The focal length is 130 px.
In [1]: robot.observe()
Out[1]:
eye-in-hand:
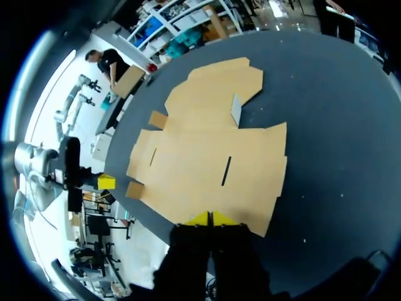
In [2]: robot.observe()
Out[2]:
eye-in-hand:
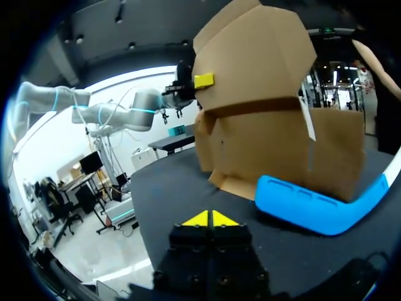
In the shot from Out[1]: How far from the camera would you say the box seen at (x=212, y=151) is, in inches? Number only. 8.4
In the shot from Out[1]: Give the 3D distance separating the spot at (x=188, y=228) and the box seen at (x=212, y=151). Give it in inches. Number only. 6.0
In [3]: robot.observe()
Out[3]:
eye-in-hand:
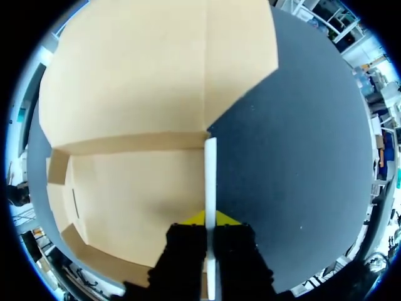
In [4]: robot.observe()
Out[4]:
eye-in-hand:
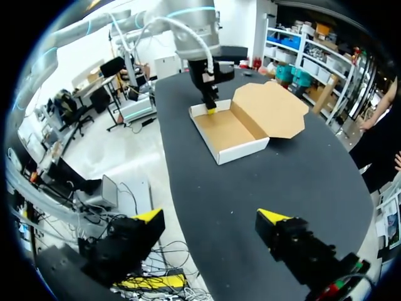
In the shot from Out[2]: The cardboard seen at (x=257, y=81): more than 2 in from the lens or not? Yes
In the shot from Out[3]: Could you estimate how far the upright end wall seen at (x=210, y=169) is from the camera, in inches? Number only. 2.9
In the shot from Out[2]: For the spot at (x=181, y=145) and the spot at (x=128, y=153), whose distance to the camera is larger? spot at (x=128, y=153)
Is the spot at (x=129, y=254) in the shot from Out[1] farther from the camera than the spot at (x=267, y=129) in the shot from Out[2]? Yes
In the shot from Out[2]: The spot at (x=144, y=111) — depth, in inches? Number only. 16.0
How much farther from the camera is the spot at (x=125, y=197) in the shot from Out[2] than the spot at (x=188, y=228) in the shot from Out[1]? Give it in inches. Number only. 49.8
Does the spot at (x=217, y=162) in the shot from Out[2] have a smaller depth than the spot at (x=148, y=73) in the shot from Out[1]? Yes
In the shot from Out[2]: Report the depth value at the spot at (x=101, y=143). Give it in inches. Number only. 49.8
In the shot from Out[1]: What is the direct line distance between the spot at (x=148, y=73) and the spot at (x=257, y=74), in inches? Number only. 142.6
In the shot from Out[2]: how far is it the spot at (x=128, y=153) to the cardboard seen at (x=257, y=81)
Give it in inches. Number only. 124.8
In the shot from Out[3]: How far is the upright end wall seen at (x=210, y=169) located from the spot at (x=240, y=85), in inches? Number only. 3.4
